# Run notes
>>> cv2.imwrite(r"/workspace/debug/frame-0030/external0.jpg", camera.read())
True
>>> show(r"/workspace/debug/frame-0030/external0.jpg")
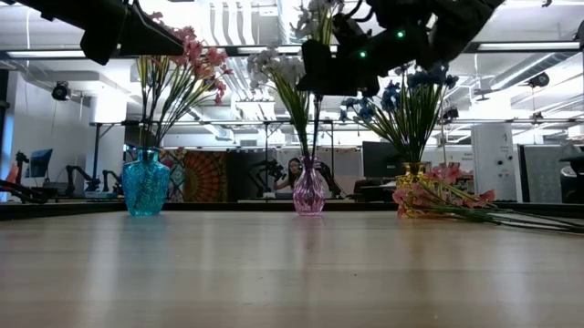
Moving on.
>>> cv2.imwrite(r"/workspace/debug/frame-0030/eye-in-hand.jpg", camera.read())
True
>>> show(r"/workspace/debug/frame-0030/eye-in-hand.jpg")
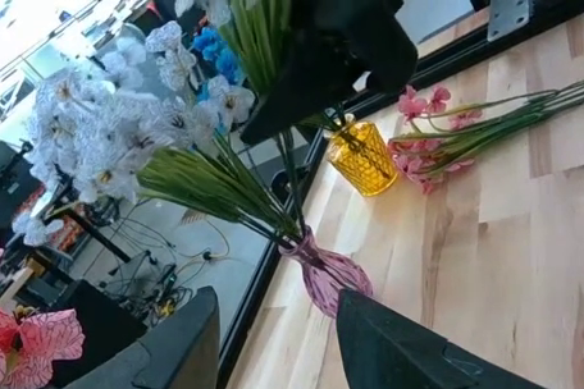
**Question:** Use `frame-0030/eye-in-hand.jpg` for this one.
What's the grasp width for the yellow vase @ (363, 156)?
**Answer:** 6.9 cm

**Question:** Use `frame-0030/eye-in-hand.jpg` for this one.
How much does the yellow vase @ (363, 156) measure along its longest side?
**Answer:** 10.7 cm

